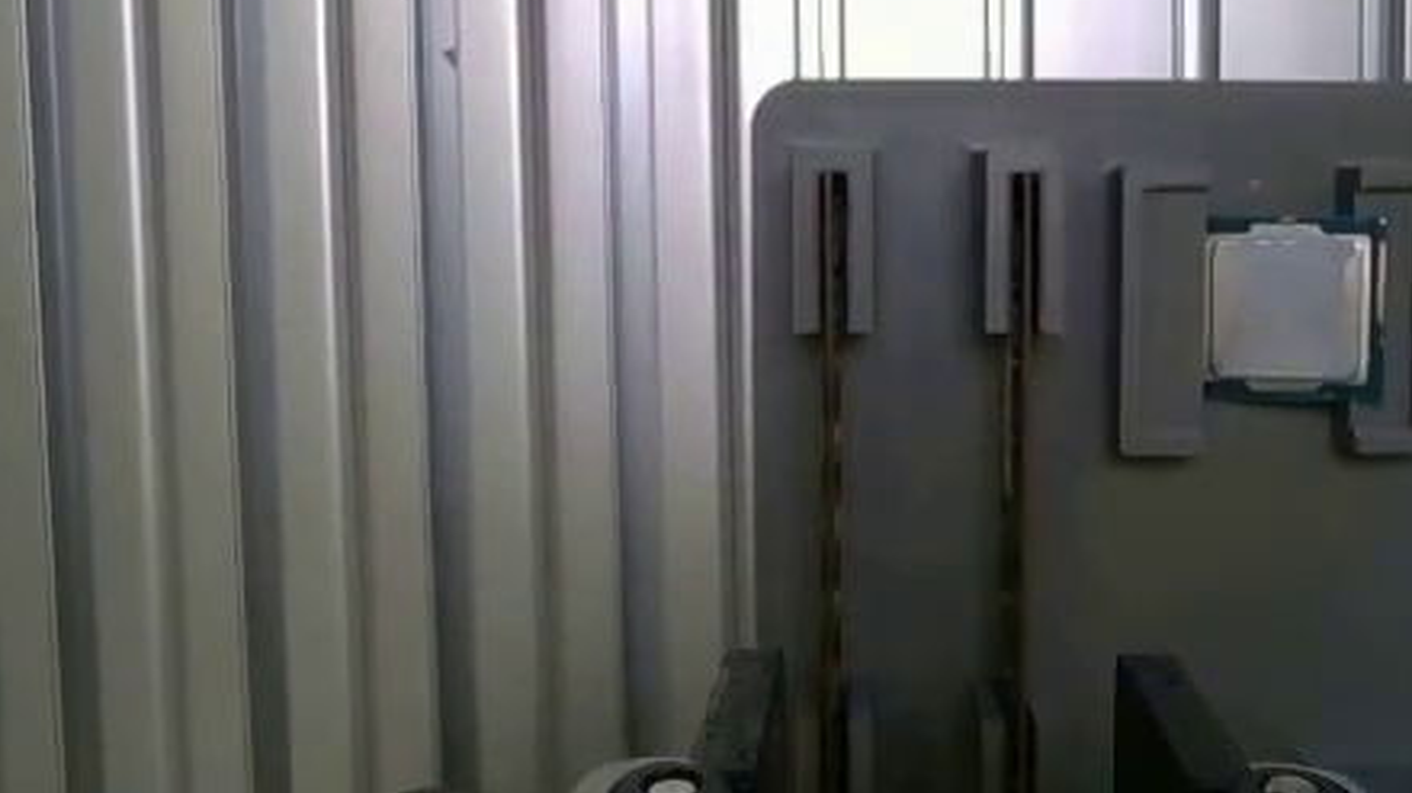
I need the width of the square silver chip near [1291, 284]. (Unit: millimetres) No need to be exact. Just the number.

32

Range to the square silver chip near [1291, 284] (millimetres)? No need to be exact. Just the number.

250

